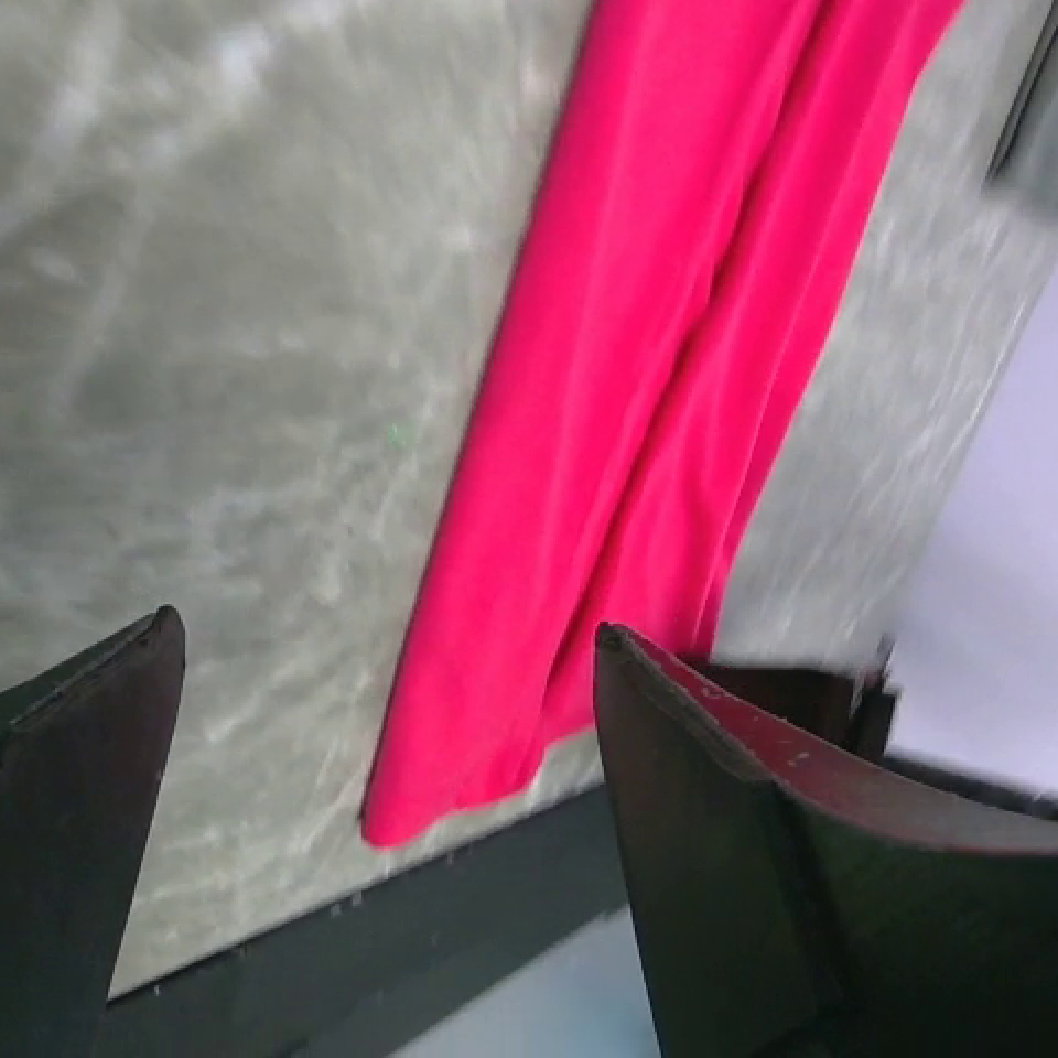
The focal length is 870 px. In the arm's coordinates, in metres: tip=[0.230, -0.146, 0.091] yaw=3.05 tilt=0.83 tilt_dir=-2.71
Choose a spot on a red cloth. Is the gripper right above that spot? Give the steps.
Red cloth: at (728, 126)
Where the gripper would land: (156, 484)
Error right in the image ≈ 0.205 m
Error up in the image ≈ 0.070 m
Image right, in the arm's axes = (cos(yaw), sin(yaw)) = (cos(3.05), sin(3.05)) = (-0.996, 0.091)
Image up, in the arm's axes = (-sin(yaw), cos(yaw)) = (-0.091, -0.996)
Move = error right · image right + error up · image up = 0.205 · (-0.996, 0.091) + 0.070 · (-0.091, -0.996) = (-0.211, -0.051) m
Goal = tip + move = (0.230, -0.146) + (-0.211, -0.051) = (0.019, -0.197) m
Length of the move = √((-0.211)² + (-0.051)²) = 0.217 m
Lined up (within 0.02 m)? 0.217 ≥ 0.02, so no
